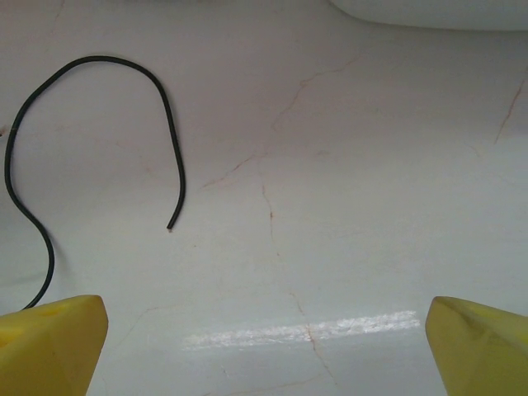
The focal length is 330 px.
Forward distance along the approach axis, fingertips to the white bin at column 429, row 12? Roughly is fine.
9 centimetres
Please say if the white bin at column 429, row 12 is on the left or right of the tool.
Right
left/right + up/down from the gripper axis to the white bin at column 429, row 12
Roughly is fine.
Right 7 centimetres and up 8 centimetres
